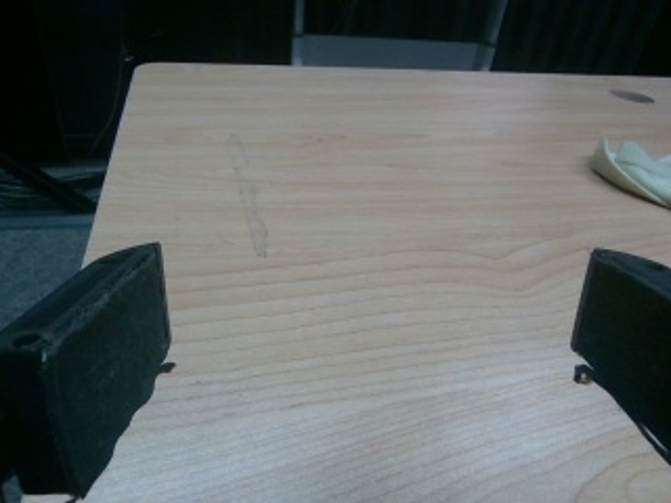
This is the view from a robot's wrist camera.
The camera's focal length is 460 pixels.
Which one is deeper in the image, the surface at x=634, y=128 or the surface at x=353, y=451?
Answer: surface at x=634, y=128
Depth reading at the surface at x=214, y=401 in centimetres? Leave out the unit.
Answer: 15.5
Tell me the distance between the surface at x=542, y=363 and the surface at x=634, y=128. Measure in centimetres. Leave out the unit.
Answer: 36.5
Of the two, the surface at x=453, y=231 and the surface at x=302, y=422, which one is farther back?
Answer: surface at x=453, y=231
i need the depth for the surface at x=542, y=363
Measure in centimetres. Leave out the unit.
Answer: 18.4
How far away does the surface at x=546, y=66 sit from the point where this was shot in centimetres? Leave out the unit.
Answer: 160.7
